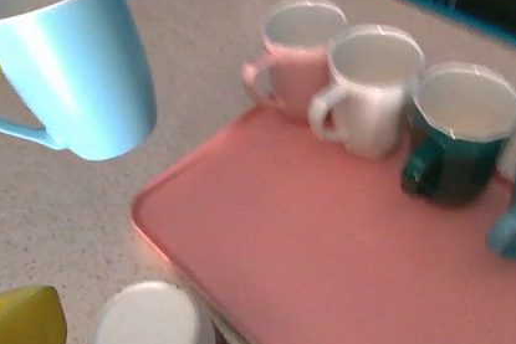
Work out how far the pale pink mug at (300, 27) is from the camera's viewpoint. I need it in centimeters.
49.2 centimeters or so.
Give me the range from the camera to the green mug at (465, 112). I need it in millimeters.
Close to 407 millimeters.
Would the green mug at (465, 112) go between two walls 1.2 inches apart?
No
